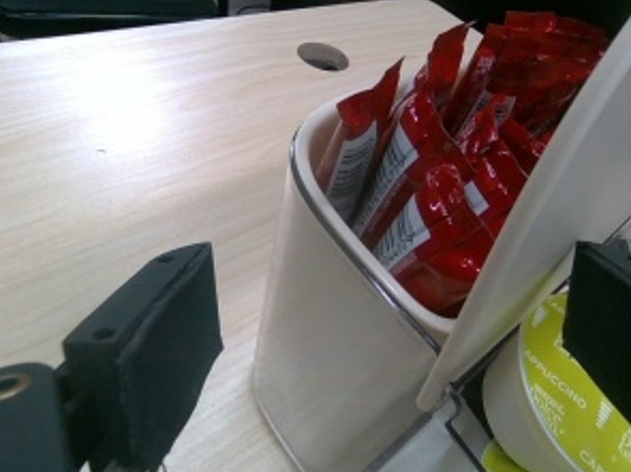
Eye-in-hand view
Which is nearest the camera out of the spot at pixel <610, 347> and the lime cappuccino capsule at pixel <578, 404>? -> the spot at pixel <610, 347>
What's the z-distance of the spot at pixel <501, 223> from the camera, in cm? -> 10.2 cm
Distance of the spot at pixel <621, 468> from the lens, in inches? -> 4.2 in
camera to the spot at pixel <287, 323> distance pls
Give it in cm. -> 15.2 cm
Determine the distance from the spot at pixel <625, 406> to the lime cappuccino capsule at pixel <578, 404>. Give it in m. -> 0.047 m
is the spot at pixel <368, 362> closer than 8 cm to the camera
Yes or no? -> no
